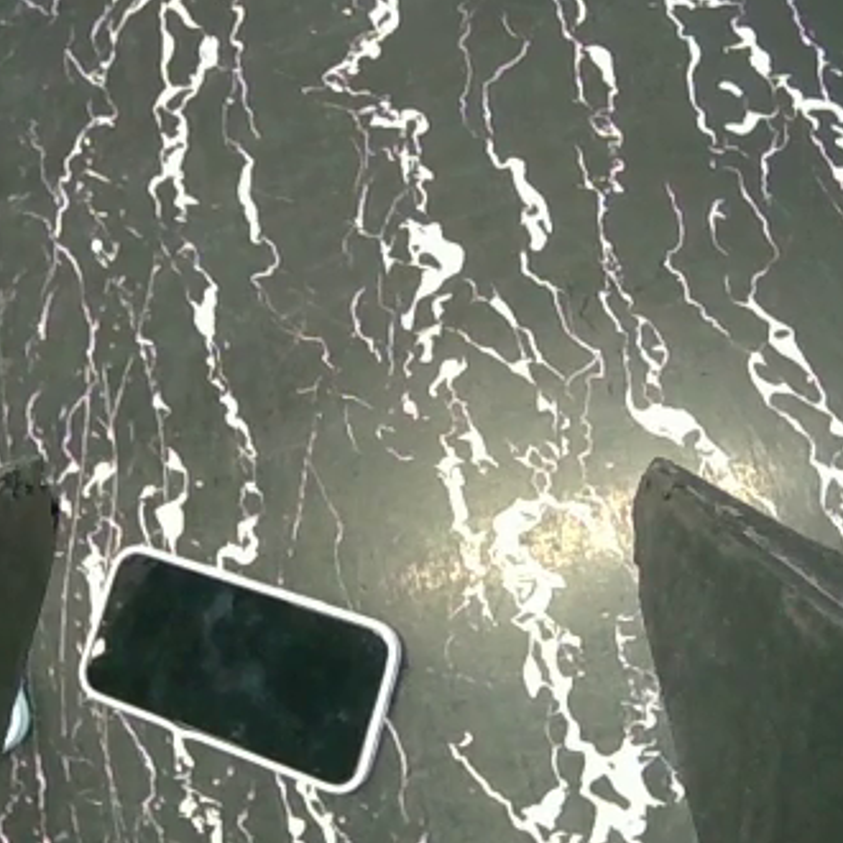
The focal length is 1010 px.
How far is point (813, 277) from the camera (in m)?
0.45
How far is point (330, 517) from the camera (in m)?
0.48
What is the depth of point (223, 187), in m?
0.56
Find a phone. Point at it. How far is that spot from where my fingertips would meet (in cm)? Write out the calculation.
Where the fingertips would meet: at (338, 485), depth ~ 14.9 cm
Phone: at (259, 673), depth ~ 46.1 cm
Ahead = object depth - fingertip depth = 46.1 - 14.9 = 31.2 cm
Right of the fingertips ~ -4.0 cm
Down from the fingertips ~ 12.8 cm
Total distance = sqrt(ahead**2 + right**2 + down**2) = sqrt(31.2**2 + (-4.0)**2 + 12.8**2) = 34.0 cm
